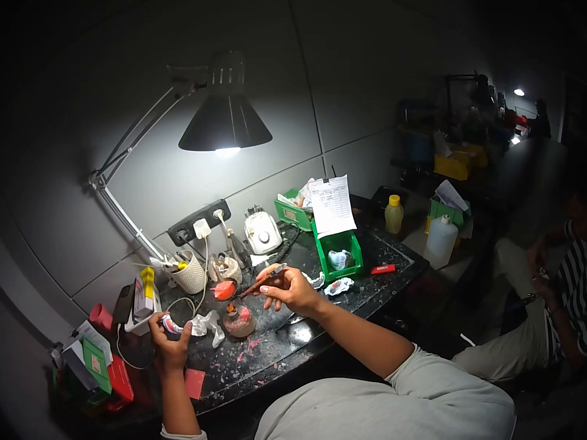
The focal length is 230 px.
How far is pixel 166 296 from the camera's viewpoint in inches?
25.36

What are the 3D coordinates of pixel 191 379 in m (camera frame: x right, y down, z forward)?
(-0.245, 0.371, 0.394)

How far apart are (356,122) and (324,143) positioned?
7.75 inches

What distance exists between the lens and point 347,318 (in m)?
0.396

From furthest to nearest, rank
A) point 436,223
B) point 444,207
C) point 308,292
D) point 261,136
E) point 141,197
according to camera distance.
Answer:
1. point 444,207
2. point 436,223
3. point 141,197
4. point 308,292
5. point 261,136

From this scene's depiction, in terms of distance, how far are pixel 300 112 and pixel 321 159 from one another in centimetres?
20.6

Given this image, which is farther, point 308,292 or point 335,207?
point 335,207

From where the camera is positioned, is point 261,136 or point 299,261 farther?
point 299,261

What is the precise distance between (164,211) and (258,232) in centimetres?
30.8

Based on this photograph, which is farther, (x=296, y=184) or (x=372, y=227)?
(x=296, y=184)

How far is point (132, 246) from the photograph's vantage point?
595 millimetres

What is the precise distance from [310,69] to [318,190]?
0.468m

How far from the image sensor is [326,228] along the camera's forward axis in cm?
60.3

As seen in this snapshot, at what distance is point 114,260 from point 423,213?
1264 millimetres

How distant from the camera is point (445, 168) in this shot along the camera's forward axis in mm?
786

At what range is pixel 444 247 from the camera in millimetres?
616

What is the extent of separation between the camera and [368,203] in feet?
3.159

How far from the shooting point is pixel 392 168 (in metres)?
1.097

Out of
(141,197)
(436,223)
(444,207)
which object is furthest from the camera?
(444,207)

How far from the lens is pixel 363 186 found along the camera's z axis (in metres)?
0.949

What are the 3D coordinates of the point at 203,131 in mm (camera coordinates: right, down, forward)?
(-147, -145, 328)

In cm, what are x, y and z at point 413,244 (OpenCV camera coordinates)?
(47.2, 9.1, 79.7)

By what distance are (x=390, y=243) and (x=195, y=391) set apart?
659mm
